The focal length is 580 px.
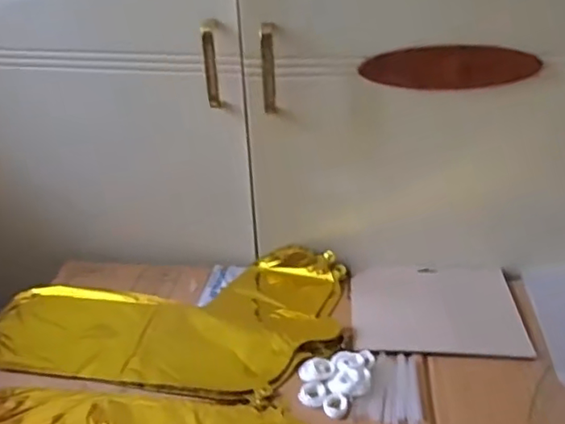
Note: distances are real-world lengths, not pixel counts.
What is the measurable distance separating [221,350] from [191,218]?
8.29 inches

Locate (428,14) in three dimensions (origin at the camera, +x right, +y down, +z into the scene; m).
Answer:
(0.183, -0.248, 0.721)

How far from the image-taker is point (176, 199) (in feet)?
2.546

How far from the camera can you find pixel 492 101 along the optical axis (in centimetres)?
71.4

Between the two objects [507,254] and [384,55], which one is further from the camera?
[507,254]

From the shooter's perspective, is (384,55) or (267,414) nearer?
(267,414)

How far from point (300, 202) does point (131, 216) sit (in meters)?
0.239

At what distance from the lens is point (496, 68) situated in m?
0.645

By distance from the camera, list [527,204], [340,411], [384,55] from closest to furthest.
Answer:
1. [340,411]
2. [384,55]
3. [527,204]

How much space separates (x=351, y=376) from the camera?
0.596m

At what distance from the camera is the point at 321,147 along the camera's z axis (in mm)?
724

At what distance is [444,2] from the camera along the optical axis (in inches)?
27.86

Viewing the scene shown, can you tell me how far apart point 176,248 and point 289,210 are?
0.589 feet

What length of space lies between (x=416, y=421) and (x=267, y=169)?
341 mm

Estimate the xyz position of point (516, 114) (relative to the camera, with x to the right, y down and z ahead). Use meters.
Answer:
(0.293, -0.122, 0.716)

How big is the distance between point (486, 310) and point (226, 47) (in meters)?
0.441

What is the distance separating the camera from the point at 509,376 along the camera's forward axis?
0.607 m

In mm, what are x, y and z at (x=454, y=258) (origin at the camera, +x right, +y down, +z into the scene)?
(231, 62, 770)

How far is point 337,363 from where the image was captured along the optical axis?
24.19 inches

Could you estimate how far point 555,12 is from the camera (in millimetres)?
659

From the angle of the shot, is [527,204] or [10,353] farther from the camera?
[527,204]

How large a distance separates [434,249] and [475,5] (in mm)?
311

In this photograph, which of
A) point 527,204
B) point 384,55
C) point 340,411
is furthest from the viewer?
point 527,204
